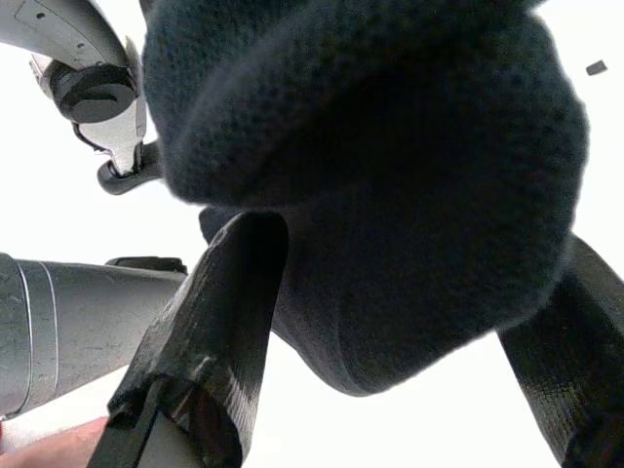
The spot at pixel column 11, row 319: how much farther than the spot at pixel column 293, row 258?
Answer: The spot at pixel column 11, row 319 sits 8.2 cm further back.
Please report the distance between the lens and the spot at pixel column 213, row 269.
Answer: Approximately 6.8 cm.
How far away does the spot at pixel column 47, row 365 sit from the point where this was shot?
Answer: It's 19.5 cm away.
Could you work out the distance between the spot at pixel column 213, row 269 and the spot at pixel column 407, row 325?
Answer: Looks like 3.4 cm.
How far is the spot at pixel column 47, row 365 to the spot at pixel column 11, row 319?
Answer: Looks like 3.2 cm.
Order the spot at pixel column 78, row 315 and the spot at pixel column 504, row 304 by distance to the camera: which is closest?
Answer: The spot at pixel column 504, row 304.
